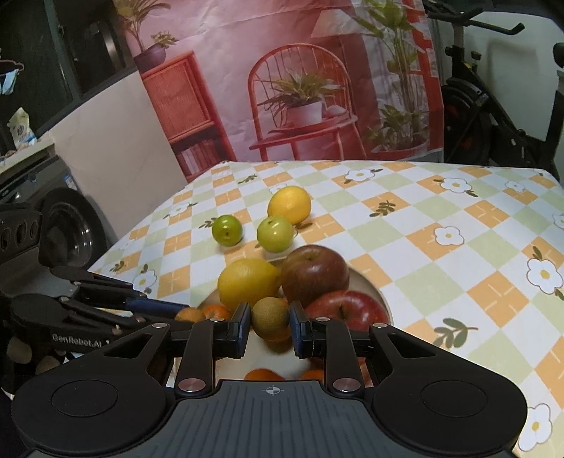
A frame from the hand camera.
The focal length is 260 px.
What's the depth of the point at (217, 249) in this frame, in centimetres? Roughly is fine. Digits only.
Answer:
39
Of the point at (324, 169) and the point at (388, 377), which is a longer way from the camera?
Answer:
point at (324, 169)
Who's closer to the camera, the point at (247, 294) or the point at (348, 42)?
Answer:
point at (247, 294)
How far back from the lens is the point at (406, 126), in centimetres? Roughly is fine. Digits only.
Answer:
99
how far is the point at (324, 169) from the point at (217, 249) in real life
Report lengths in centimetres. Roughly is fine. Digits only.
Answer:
28
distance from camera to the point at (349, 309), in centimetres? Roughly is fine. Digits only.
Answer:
17
